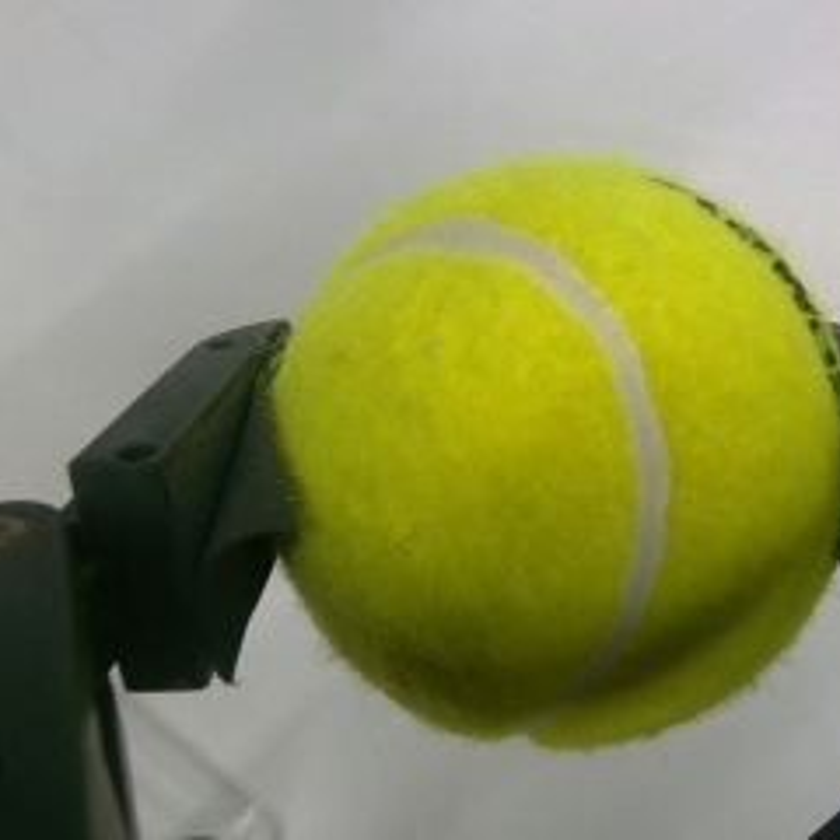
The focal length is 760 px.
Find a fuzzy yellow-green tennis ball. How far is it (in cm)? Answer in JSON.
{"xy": [561, 411], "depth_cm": 7.0}
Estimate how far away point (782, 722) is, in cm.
22.1
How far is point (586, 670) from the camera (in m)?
0.07
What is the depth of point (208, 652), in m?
0.08
